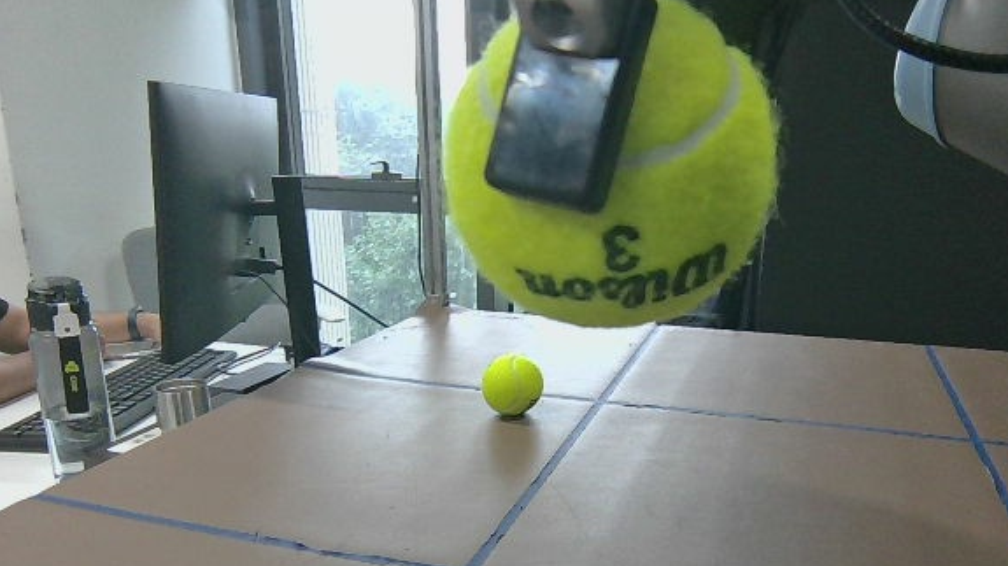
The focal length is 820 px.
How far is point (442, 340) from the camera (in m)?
1.222
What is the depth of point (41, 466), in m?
1.002
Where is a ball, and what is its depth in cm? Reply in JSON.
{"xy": [512, 377], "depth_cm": 87.4}
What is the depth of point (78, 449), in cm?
93.6
